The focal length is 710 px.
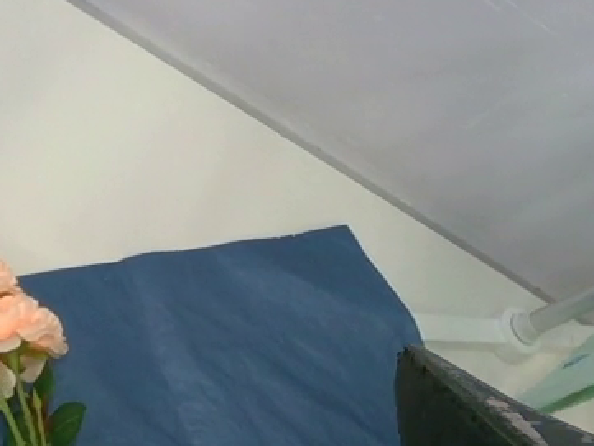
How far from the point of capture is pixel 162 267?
607 mm

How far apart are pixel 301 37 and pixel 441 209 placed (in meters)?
0.269

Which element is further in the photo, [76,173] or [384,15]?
[384,15]

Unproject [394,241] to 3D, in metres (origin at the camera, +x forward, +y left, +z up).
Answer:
(0.805, -0.103, -0.021)

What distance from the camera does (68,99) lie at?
65.7cm

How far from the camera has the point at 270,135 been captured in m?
0.790

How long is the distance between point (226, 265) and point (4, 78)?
0.266 meters

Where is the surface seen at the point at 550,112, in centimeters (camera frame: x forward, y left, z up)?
(76.1, -24.9, 10.8)

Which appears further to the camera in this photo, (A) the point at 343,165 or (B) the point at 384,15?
(A) the point at 343,165

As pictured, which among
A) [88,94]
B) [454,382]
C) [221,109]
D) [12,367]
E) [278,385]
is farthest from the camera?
[221,109]

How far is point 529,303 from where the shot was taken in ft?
2.893

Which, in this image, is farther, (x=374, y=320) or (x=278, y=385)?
(x=374, y=320)

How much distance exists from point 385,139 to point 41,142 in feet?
1.247

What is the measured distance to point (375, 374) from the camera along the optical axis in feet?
2.199

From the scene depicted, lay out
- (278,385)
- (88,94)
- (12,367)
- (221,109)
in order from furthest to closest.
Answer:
(221,109)
(88,94)
(278,385)
(12,367)

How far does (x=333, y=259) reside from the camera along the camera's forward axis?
0.725 m

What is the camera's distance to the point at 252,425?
57.2 cm

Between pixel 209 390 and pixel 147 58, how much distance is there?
0.370 meters

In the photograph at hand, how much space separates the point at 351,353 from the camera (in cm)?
66.9

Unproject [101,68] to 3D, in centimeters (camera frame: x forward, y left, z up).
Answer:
(70.5, 19.7, 15.5)

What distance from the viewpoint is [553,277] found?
2.992ft

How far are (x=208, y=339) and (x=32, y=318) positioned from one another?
6.78 inches

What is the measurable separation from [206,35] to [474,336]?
423mm
